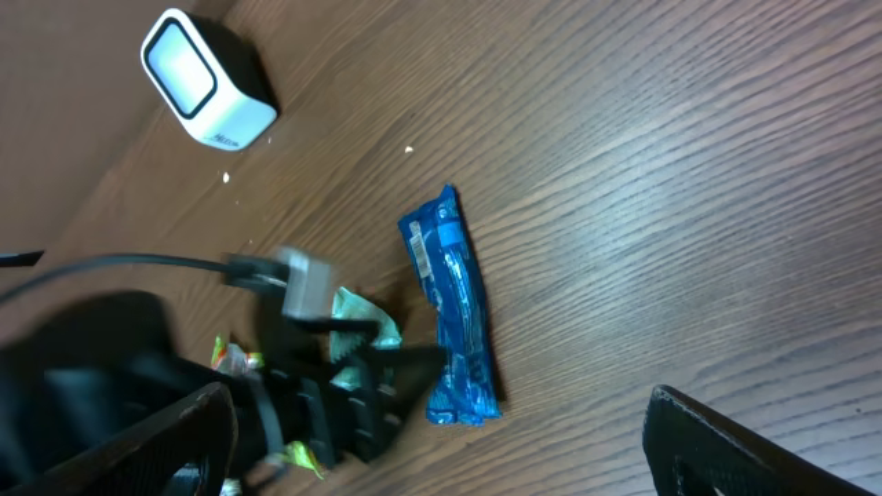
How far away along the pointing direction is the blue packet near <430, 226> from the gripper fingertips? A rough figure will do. 27 cm
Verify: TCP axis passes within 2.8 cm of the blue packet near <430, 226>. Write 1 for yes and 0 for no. 0
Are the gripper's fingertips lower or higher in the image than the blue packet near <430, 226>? lower
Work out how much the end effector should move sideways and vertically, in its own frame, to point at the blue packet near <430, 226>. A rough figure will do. left 1 cm, then down 7 cm
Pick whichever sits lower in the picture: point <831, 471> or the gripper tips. point <831, 471>
